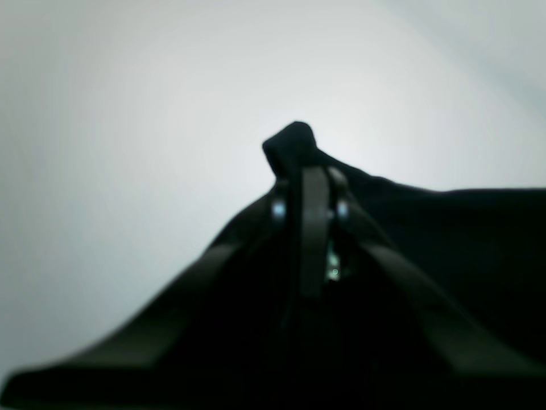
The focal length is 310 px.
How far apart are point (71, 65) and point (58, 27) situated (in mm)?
27

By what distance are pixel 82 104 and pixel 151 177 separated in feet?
0.190

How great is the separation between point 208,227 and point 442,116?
128 mm

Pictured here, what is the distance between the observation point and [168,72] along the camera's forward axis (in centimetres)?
17.1

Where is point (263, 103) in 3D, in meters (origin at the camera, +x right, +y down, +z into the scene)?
(-0.005, -0.052, 0.161)

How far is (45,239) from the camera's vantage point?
0.530 ft

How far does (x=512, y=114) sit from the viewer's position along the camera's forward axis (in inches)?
5.61

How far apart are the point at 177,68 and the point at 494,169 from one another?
17.1cm

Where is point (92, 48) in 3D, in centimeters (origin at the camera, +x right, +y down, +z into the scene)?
(-9.9, -8.7, 18.0)

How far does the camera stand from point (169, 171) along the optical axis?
160 millimetres

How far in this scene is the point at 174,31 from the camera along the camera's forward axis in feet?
0.579

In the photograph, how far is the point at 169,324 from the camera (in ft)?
0.186

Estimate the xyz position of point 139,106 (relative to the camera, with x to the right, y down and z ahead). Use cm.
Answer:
(-6.9, -5.2, 16.9)

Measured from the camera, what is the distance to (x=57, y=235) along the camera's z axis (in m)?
0.161

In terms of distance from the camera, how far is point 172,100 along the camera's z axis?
168 millimetres

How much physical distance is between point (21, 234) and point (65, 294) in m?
0.039

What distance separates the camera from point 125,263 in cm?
15.4
